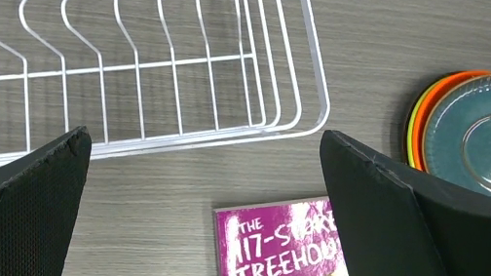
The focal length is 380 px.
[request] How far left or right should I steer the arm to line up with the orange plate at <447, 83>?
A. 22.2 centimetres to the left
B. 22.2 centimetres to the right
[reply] B.
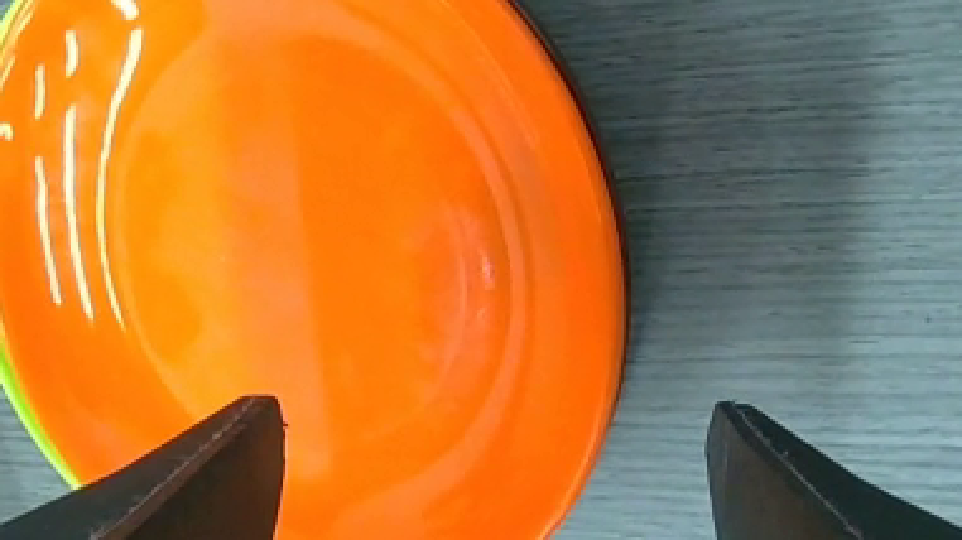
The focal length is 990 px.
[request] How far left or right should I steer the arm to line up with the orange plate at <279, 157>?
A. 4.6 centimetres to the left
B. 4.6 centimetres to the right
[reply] A.
